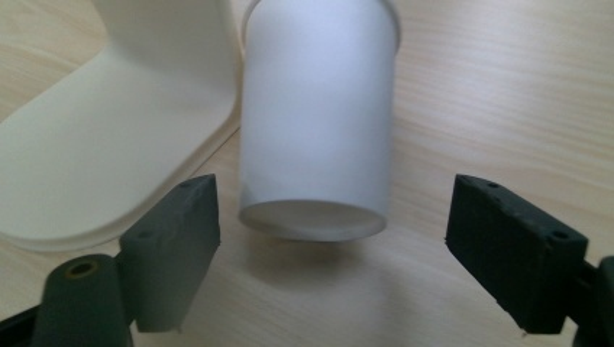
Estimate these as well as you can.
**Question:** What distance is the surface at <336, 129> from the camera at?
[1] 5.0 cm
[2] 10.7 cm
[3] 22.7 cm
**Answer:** 2

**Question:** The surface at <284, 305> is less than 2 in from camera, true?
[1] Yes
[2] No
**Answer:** 2

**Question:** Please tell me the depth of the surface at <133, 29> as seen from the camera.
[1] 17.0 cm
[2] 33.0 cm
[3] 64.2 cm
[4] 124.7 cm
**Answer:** 1

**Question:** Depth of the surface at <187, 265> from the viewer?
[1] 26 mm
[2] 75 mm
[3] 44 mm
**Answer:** 2

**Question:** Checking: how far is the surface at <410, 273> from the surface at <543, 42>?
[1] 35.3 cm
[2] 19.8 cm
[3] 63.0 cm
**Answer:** 2

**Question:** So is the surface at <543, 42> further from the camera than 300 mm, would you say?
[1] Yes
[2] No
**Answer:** 2

